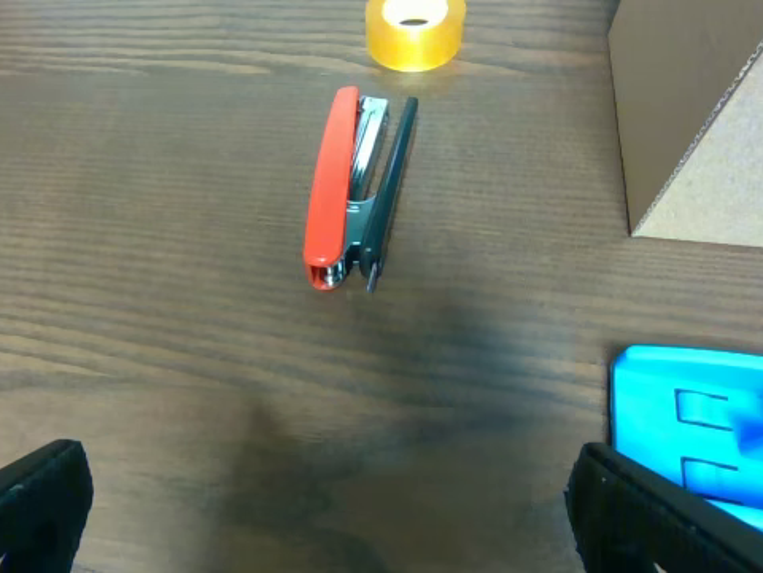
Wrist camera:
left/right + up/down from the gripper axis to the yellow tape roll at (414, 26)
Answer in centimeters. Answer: 4.5 to the right / 7.7 up
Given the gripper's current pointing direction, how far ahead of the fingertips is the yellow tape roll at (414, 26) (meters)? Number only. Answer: 0.216
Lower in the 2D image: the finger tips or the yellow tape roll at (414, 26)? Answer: the finger tips
